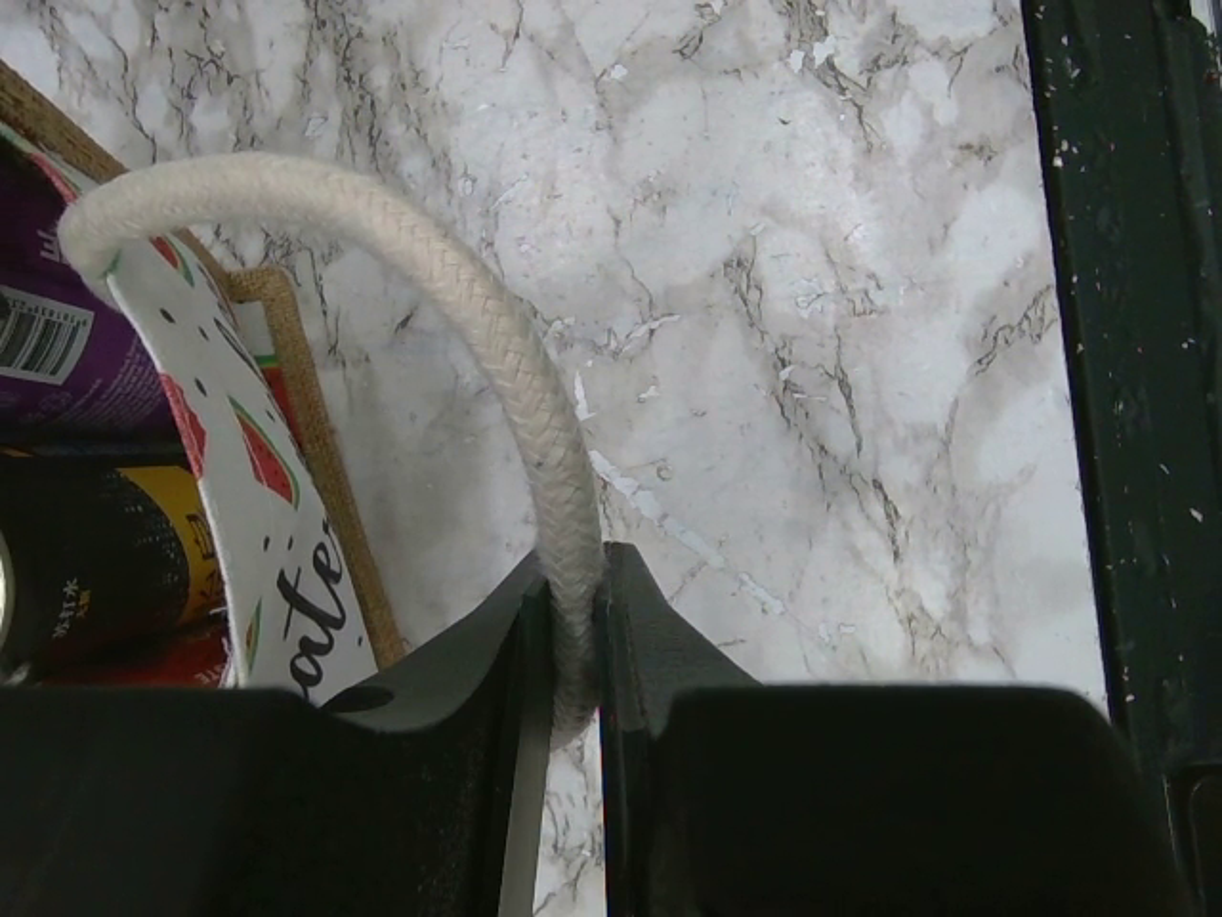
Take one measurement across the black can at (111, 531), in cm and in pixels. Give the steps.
Actual span ≈ 4.6 cm
Edge pixels: (111, 465), (111, 644)
Span in pixels = 644 − 465 = 179 px
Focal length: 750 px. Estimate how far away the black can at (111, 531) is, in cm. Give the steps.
Depth = focal length × actual span ÷ span in pixels = 750 × 4.6 ÷ 179 = 19.3 cm
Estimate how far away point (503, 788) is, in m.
0.074
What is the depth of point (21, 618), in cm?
15.8
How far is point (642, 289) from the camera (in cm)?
28.2
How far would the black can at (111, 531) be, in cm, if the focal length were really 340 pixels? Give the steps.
Depth = focal length × actual span ÷ span in pixels = 340 × 4.6 ÷ 179 = 8.7 cm
